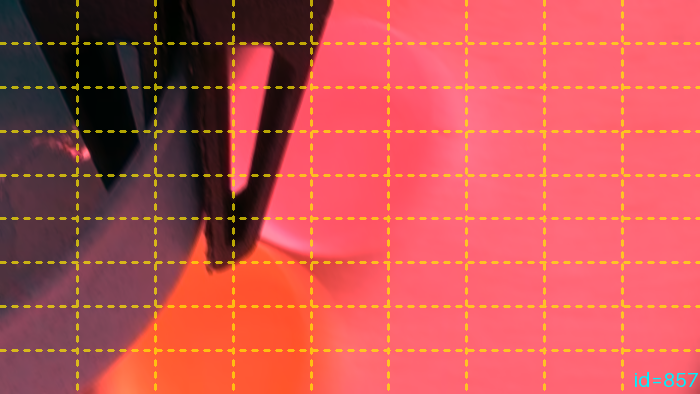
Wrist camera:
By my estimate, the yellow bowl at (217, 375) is 36 cm from the camera.
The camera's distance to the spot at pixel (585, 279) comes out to 32 cm.
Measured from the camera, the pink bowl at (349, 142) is 36 cm away.
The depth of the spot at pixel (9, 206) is 14 cm.
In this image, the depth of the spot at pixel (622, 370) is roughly 31 cm.
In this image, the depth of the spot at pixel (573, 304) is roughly 32 cm.
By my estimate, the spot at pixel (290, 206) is 34 cm from the camera.
